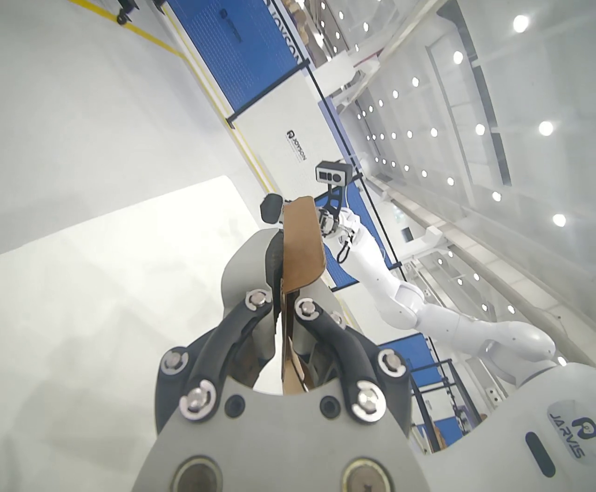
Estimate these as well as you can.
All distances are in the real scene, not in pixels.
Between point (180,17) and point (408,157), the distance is 6.3 meters.
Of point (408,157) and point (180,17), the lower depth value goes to point (180,17).
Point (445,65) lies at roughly 4.0 meters from the camera.
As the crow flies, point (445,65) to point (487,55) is 1.0 meters.
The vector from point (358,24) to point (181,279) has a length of 6.7 meters.
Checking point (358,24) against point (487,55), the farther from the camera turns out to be point (358,24).
